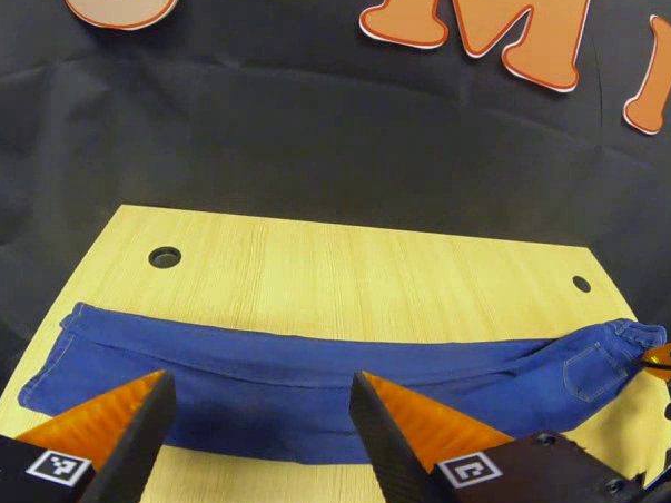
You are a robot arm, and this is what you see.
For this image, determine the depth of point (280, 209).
62.8 cm.
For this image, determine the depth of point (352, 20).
36.9 cm.
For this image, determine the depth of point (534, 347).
45.5 cm.
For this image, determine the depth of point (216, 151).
53.0 cm.
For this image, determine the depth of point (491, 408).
37.2 cm.
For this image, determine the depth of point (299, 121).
49.5 cm.
